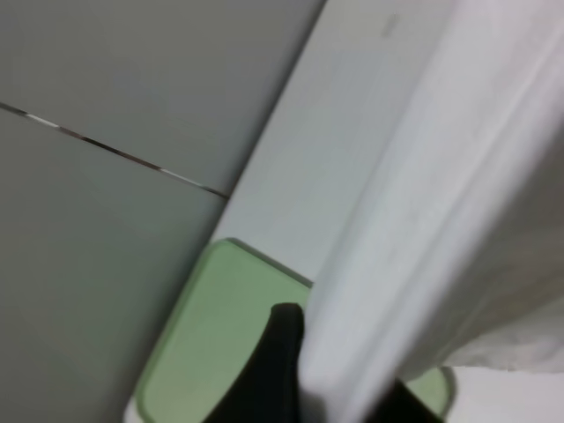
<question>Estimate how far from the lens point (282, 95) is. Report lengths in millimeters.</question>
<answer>766mm</answer>
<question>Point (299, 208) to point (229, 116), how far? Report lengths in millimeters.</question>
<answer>158mm</answer>
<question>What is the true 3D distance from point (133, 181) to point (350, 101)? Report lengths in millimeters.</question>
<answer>291mm</answer>
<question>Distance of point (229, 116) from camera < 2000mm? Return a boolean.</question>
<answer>true</answer>
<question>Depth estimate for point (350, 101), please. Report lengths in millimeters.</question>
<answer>689mm</answer>
